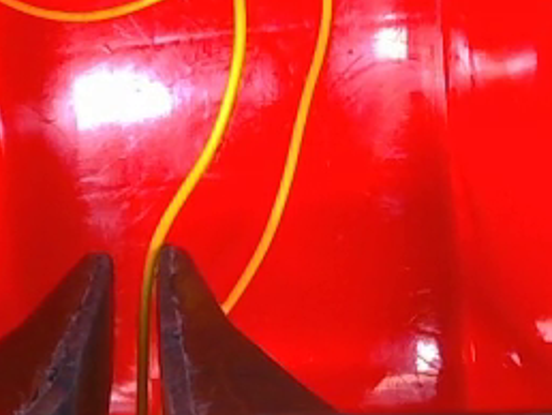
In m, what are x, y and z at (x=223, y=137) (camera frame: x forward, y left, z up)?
(0.181, 0.012, 0.015)

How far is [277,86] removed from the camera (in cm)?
18.0

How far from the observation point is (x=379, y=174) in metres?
0.183

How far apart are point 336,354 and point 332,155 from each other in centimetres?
4.4

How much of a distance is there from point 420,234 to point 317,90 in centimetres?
3.7

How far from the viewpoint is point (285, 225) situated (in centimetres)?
18.5

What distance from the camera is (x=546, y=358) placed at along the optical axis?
0.126m

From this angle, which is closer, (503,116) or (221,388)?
(221,388)

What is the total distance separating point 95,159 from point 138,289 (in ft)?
0.100

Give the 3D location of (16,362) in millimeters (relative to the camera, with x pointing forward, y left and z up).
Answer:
(91, 29, -17)

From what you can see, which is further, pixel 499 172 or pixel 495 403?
pixel 495 403

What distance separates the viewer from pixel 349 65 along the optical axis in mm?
179

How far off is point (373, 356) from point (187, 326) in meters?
0.092

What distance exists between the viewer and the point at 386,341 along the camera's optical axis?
18.9 centimetres

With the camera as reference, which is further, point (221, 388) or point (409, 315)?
point (409, 315)

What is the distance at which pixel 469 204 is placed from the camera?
178 millimetres

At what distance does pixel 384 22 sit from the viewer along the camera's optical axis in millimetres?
178
